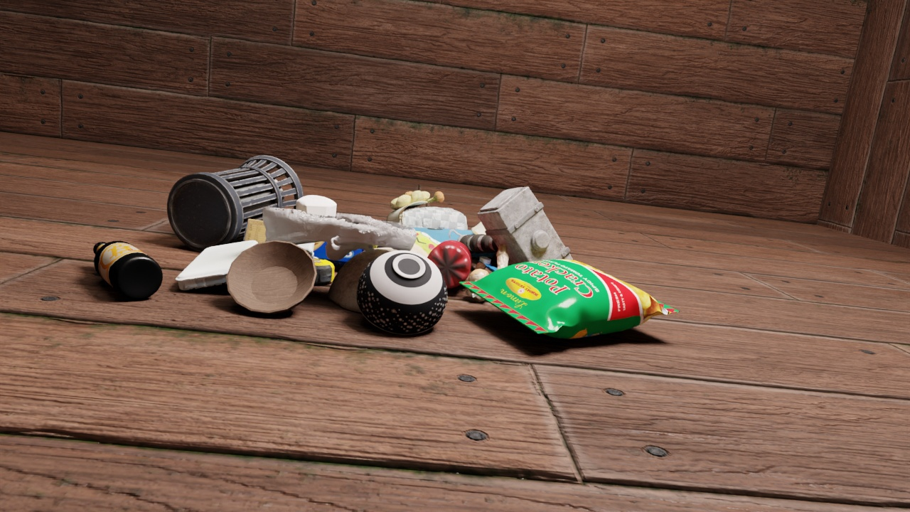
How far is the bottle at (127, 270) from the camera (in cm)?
90.2
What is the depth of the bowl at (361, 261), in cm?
97.7
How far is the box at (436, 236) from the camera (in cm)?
138.9
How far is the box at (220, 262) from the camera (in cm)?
100.3
